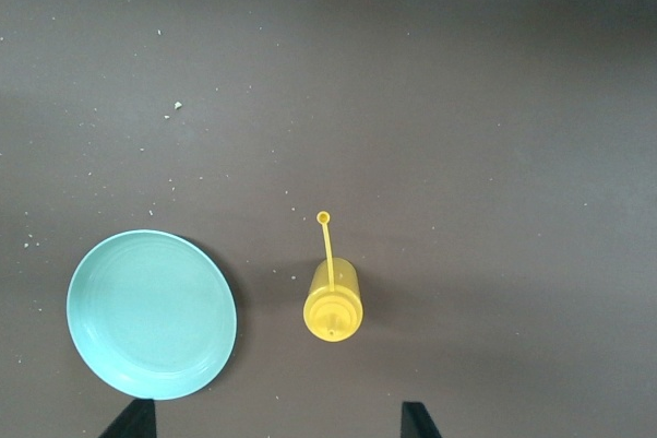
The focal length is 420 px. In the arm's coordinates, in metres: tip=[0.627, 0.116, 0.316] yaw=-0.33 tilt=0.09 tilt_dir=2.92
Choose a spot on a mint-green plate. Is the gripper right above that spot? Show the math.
Mint-green plate: pixel (151, 305)
Where the gripper would land: (313, 305)
Gap right in the picture ≈ -0.200 m
Gap up in the picture ≈ -0.036 m
Picture right, in the arm's axes = (cos(yaw), sin(yaw)) = (cos(-0.33), sin(-0.33)) = (0.946, -0.324)
Picture up, in the arm's axes = (-sin(yaw), cos(yaw)) = (0.324, 0.946)
Move = gap right · picture right + gap up · picture up = -0.200 · (0.946, -0.324) + (-0.036) · (0.324, 0.946) = (-0.201, 0.031) m
New position = tip + move = (0.627, 0.116) + (-0.201, 0.031) = (0.426, 0.147) m
Length of the move = √((-0.201)² + 0.031²) = 0.203 m
Lined up (within 0.02 m)? 0.203 ≥ 0.02, so no
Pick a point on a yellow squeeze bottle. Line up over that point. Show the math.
Yellow squeeze bottle: pixel (333, 310)
Where the gripper would land: (313, 305)
Gap right in the picture ≈ 0.016 m
Gap up in the picture ≈ -0.003 m
Picture right, in the arm's axes = (cos(yaw), sin(yaw)) = (cos(-0.33), sin(-0.33)) = (0.946, -0.324)
Picture up, in the arm's axes = (-sin(yaw), cos(yaw)) = (0.324, 0.946)
Move = gap right · picture right + gap up · picture up = 0.016 · (0.946, -0.324) + (-0.003) · (0.324, 0.946) = (0.014, -0.008) m
New position = tip + move = (0.627, 0.116) + (0.014, -0.008) = (0.641, 0.108) m
Length of the move = √(0.014² + (-0.008)²) = 0.016 m
Lined up to begin with (within 0.02 m)? 0.016 < 0.02, so yes
